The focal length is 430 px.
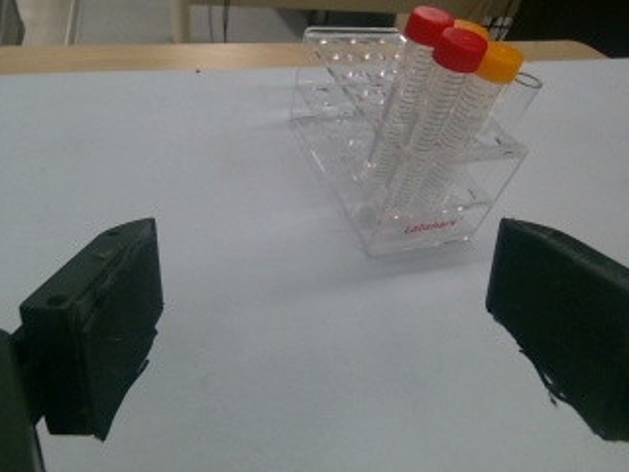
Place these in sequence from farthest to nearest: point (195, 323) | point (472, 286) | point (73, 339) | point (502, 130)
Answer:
1. point (472, 286)
2. point (502, 130)
3. point (195, 323)
4. point (73, 339)

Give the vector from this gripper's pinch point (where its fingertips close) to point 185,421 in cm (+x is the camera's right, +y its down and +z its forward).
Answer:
(-5.6, 7.7, 6.5)

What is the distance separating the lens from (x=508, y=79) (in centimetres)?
20.2

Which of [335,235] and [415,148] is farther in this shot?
[335,235]

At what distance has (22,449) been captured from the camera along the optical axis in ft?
0.14

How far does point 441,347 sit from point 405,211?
0.248ft

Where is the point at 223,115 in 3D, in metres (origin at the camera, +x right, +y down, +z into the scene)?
(-0.075, -0.099, 0.346)

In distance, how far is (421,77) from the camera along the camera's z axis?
0.22 m

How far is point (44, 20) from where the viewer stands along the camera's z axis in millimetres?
1862

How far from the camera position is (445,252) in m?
0.28

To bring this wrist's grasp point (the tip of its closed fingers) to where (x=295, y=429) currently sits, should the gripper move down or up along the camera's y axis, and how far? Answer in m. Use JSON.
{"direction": "down", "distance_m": 0.082}

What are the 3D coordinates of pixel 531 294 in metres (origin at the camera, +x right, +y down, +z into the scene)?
(0.044, 0.012, 0.091)

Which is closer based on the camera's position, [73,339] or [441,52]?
[73,339]

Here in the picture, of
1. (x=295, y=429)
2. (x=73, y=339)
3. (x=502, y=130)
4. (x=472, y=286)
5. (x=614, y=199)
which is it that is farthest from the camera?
(x=614, y=199)

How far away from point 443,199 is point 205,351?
0.508 ft

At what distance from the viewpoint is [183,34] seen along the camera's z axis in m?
1.52

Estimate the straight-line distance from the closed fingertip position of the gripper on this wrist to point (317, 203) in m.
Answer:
0.18

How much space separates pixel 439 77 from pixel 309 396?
16.5 centimetres

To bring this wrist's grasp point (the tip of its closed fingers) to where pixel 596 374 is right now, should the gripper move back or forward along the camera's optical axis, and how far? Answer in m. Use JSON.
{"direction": "back", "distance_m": 0.036}

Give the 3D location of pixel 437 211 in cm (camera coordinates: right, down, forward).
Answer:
(7.1, -1.4, 25.7)

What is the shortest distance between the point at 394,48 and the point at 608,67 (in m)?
0.41

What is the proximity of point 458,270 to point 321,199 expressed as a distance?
9.9 cm

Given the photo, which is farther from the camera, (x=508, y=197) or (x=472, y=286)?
(x=508, y=197)

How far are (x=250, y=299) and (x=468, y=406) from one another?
0.389 feet

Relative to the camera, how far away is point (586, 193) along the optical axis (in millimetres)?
357

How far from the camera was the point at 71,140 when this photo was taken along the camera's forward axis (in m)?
0.29

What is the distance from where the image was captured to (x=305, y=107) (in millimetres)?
367
